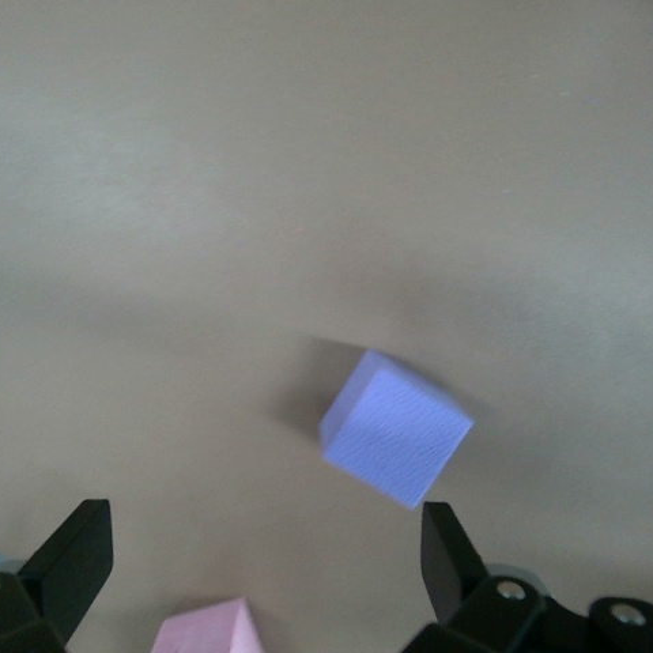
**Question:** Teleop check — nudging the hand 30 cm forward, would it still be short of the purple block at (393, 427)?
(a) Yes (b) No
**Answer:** (b)

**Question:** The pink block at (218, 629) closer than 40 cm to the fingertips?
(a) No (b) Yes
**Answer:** (b)

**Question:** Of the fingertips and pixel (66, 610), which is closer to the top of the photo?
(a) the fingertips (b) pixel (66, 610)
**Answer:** (a)

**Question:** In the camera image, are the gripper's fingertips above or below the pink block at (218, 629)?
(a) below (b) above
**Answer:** (b)

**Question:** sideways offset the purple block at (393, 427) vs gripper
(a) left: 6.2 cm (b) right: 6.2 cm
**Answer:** (b)

